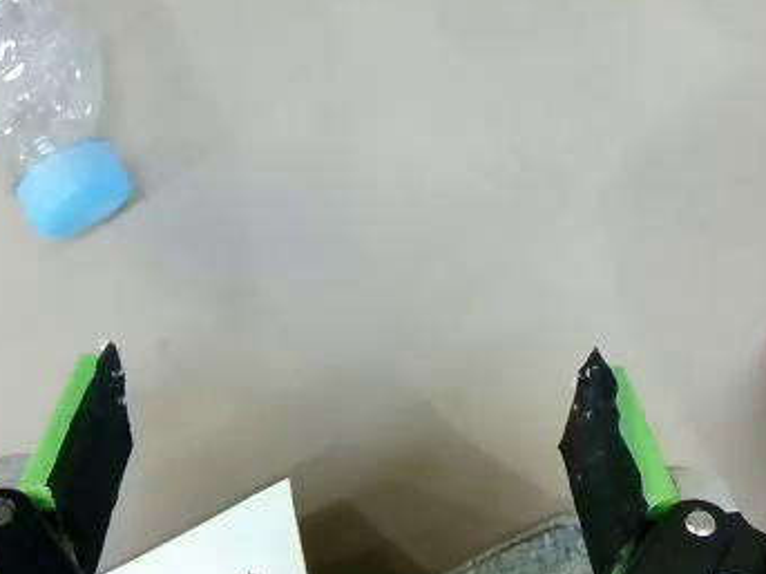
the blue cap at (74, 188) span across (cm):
3.2
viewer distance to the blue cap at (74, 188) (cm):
22.2
